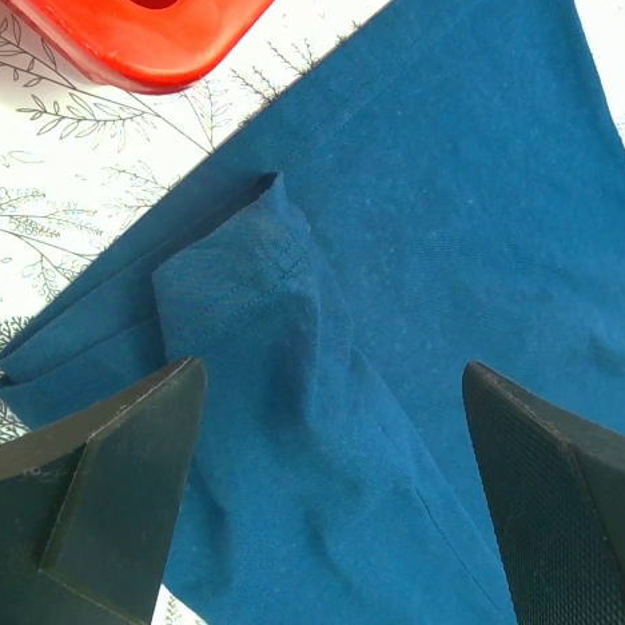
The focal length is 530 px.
> Between saying the blue cloth @ (449, 217) is on the photo's right and saying it is on the photo's left, which is accurate, the first or the second?
(A) the second
(B) the first
B
> To slide the blue cloth @ (449, 217) to the nearest side edge of the photo, which way should it move, left or right?
(A) left
(B) right
B
